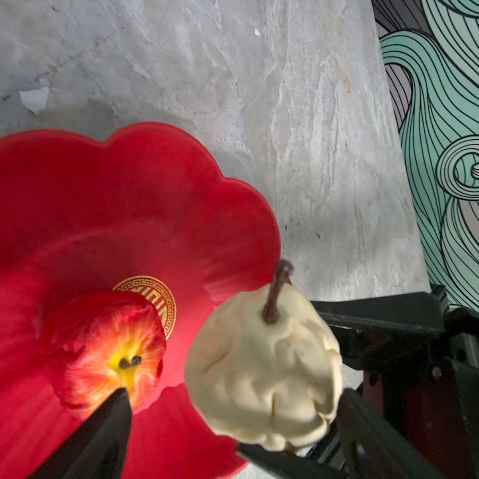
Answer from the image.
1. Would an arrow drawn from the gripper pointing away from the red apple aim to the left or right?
right
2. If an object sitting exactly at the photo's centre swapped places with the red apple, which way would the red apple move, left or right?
right
